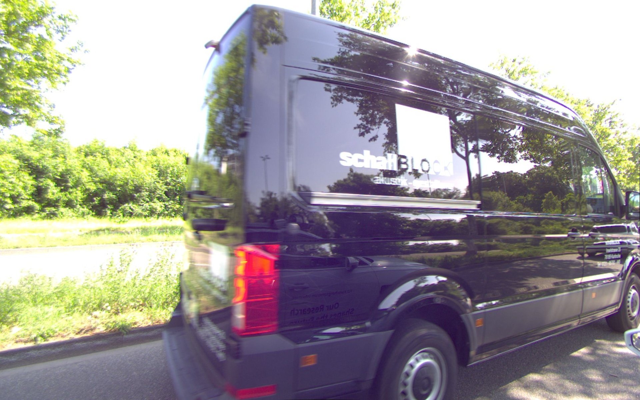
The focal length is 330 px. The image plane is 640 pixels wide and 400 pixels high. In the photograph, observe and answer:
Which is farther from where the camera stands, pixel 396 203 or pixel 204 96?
pixel 396 203

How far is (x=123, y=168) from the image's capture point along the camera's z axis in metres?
1.33

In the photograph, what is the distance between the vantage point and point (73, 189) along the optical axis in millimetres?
1223

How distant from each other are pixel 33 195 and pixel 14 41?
20.5 inches

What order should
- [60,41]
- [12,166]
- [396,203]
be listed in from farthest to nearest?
1. [396,203]
2. [60,41]
3. [12,166]

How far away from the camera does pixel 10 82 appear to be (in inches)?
41.5

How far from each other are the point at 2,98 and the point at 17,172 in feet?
0.79

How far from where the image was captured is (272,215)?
5.19ft

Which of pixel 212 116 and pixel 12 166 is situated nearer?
pixel 12 166

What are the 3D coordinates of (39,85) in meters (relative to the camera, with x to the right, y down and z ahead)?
(-1.03, -0.41, 1.19)

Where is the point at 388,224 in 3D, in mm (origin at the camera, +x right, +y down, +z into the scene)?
(381, 125, 1886)

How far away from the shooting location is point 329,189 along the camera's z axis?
5.90ft

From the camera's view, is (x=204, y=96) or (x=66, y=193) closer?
(x=66, y=193)

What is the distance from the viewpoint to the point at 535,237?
2.79m

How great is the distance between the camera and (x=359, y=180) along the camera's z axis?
5.92 ft

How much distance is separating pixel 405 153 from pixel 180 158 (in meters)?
1.31

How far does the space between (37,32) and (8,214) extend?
0.64m

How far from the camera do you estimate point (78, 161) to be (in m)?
1.23

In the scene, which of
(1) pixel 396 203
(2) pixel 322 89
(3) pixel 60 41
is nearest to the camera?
(3) pixel 60 41

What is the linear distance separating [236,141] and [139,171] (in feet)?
1.36

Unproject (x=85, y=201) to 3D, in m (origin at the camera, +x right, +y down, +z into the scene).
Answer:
(-0.88, 0.00, 1.22)

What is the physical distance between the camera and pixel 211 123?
1.44 meters

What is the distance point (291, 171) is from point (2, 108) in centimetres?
105
